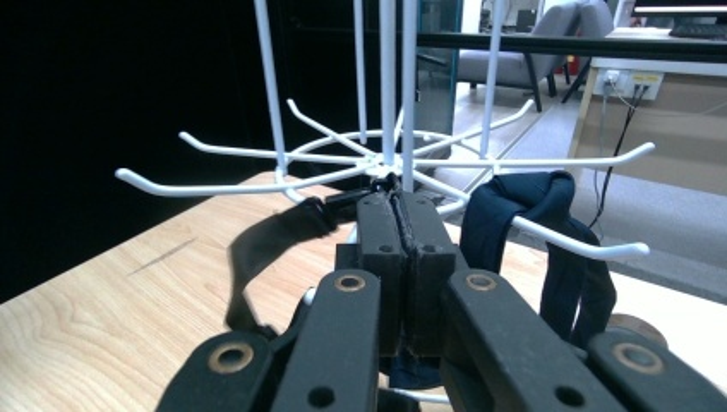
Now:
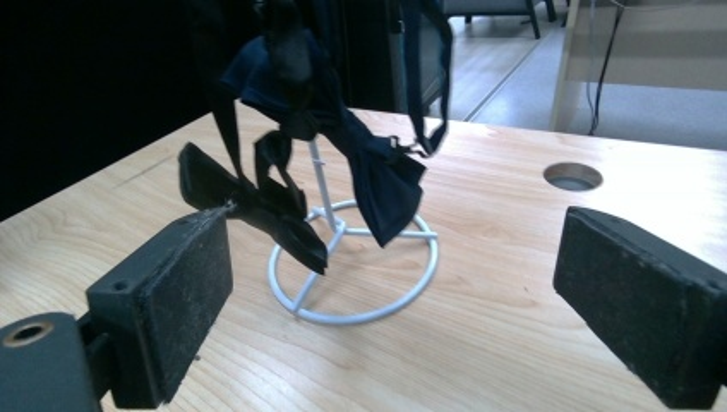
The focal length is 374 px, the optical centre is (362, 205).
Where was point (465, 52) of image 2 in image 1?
[469, 117]
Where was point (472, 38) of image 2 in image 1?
[476, 104]
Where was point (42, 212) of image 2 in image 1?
[47, 296]
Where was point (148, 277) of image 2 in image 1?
on the gripper
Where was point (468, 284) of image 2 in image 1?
out of view
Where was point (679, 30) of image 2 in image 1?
[685, 135]
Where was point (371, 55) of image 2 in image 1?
hidden
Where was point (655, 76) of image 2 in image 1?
[661, 174]
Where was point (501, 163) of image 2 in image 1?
hidden
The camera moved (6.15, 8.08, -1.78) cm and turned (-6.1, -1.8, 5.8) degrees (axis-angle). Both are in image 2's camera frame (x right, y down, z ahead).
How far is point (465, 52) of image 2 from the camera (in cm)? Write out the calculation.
In image 1: (469, 117)
Lens distortion: small
With the camera's turn undone = (469, 117) rotated by (6.1, 1.8, -5.8) degrees = (474, 61)
Shift in x = 474 − 465 = 9 px, too small to triangulate
Depth ≈ 276.6 cm
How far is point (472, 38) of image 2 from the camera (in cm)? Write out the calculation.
In image 1: (476, 104)
Lens distortion: small
With the camera's turn undone = (476, 104) rotated by (6.1, 1.8, -5.8) degrees = (480, 46)
Shift in x = 480 − 472 = 8 px, too small to triangulate
Depth ≈ 303.9 cm
